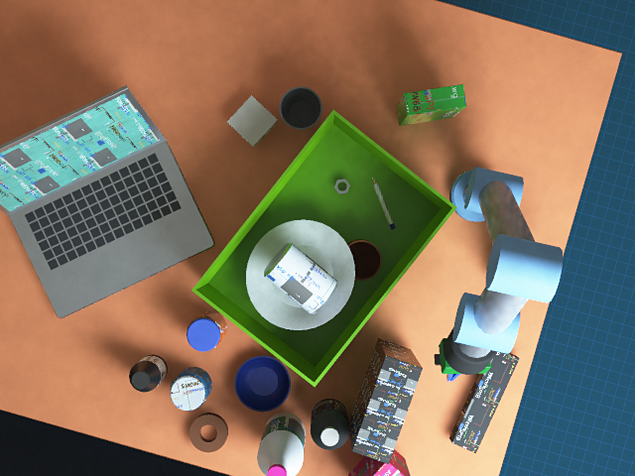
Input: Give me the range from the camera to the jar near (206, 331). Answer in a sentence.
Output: The jar near (206, 331) lies at roughly 1.68 m from the camera.
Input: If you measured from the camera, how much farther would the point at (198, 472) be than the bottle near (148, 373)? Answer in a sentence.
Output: The point at (198, 472) is farther from the camera than the bottle near (148, 373) by 0.52 m.
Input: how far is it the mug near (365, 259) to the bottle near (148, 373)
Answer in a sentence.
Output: The real-world distance between the mug near (365, 259) and the bottle near (148, 373) is approximately 0.44 m.
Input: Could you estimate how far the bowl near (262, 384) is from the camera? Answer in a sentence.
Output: The picture puts the bowl near (262, 384) at a depth of 1.79 m.
